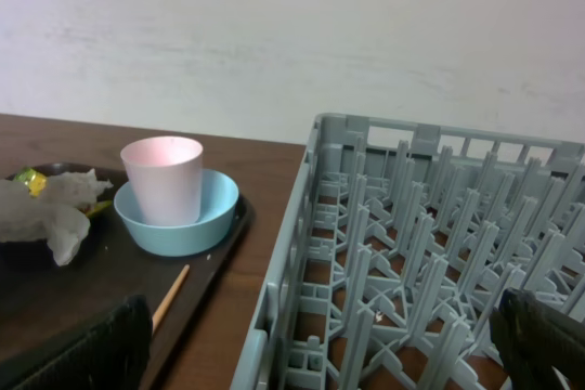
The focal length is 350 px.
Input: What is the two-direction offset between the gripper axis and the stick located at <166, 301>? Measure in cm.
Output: 12.4 centimetres to the left / 12.9 centimetres down
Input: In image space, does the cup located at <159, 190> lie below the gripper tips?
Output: No
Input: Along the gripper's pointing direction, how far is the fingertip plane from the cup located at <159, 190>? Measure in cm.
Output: 22.2 centimetres
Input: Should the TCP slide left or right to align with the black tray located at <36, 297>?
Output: Left
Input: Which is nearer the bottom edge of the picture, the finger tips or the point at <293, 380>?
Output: The point at <293, 380>
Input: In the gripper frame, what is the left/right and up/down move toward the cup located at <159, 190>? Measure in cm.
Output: 14.6 centimetres to the left / 6.0 centimetres down
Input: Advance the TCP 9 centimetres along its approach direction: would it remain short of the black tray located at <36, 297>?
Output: Yes
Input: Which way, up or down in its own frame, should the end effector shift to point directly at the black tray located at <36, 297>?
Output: Down
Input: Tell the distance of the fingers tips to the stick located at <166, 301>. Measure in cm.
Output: 23.5 centimetres
